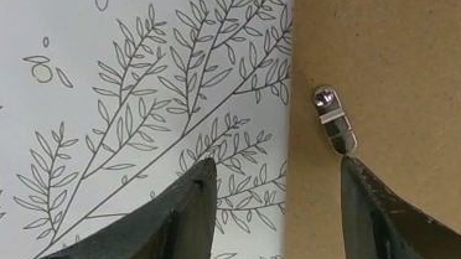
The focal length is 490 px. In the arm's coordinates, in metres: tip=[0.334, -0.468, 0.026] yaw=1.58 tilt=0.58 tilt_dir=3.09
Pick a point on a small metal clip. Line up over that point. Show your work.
Small metal clip: pixel (335, 123)
Where the gripper would land: (276, 158)
Gap right in the picture ≈ 0.018 m
Gap up in the picture ≈ 0.014 m
Picture right, in the arm's axes = (cos(yaw), sin(yaw)) = (cos(1.58), sin(1.58)) = (-0.009, 1.000)
Picture up, in the arm's axes = (-sin(yaw), cos(yaw)) = (-1.000, -0.009)
Move = gap right × picture right + gap up × picture up = 0.018 × (-0.009, 1.000) + 0.014 × (-1.000, -0.009) = (-0.014, 0.018) m
Goal = tip + move = (0.334, -0.468) + (-0.014, 0.018) = (0.320, -0.450) m
Length of the move = √((-0.014)² + 0.018²) = 0.023 m
Lined up before the move (within 0.02 m)? 0.023 ≥ 0.02, so no
